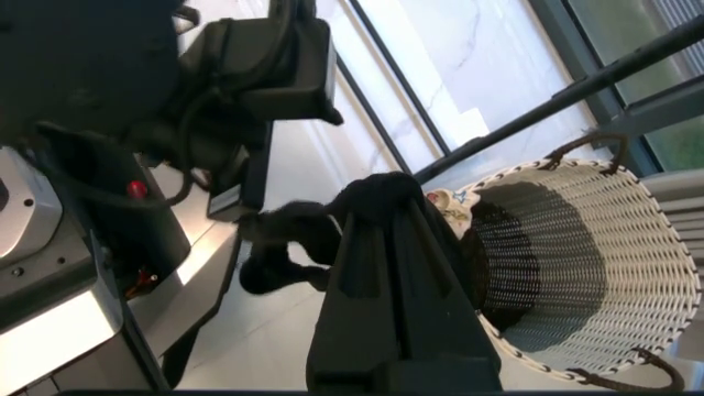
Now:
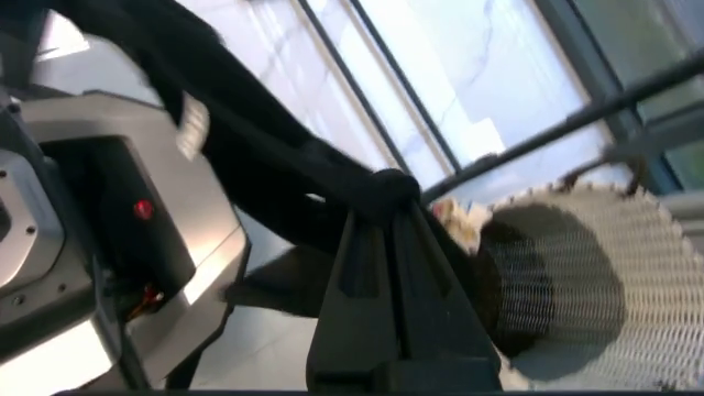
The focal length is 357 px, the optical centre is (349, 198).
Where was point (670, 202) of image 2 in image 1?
[649, 182]
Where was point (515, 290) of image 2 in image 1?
[502, 269]
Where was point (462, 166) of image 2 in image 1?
[451, 150]
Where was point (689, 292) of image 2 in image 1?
[664, 264]
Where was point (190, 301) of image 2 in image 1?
[183, 282]
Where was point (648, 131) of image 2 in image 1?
[629, 114]
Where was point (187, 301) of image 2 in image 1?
[181, 282]
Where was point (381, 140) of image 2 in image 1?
[372, 126]
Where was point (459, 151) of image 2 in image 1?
[447, 135]
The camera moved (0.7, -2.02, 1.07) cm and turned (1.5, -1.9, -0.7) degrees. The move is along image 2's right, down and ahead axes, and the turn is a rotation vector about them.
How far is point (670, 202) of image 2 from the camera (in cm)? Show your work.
In image 1: (649, 182)
Lens distortion: small
Without the rotation = (649, 182) rotated by (-1.5, 1.9, 0.7) degrees = (670, 195)
Shift in y = 195 - 202 = -7 px, too small to triangulate
Depth ≈ 96.8 cm
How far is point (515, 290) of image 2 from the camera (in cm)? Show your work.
In image 1: (502, 269)
Lens distortion: small
Without the rotation = (502, 269) rotated by (-1.5, 1.9, 0.7) degrees = (516, 282)
Shift in y = 282 - 290 = -8 px, too small to triangulate
Depth ≈ 91.1 cm
